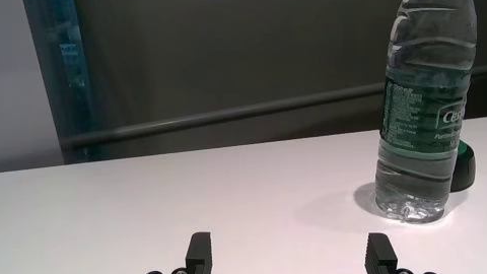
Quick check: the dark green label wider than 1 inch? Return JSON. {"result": true}
